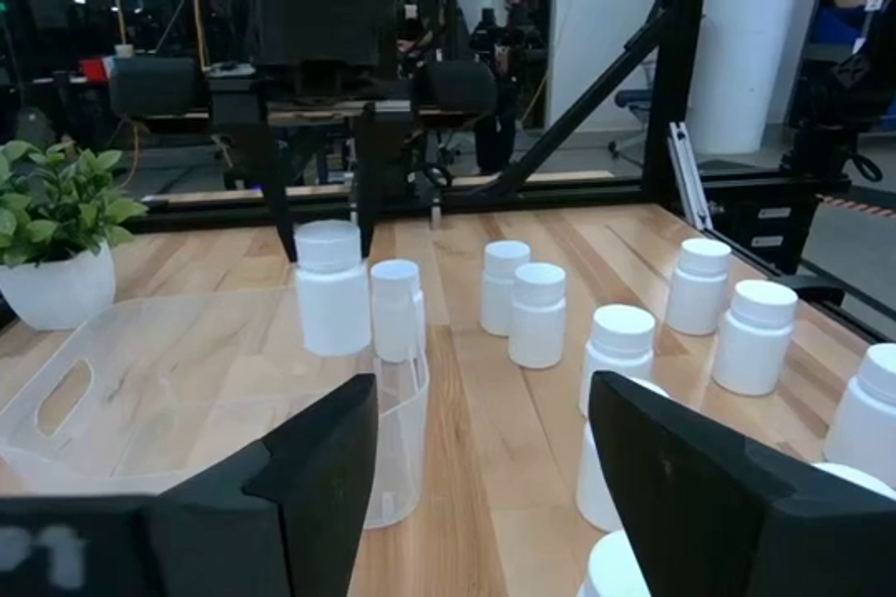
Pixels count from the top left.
Operator: What side-to-side motion aligns the claw with the bottle located at 759,317? Tell me briefly.
Robot: Approximately 7.5 inches to the right.
Operator: How far from the camera would you say the bottle located at 759,317 is? Tell me briefly.
Robot: Somewhere near 13.3 inches.
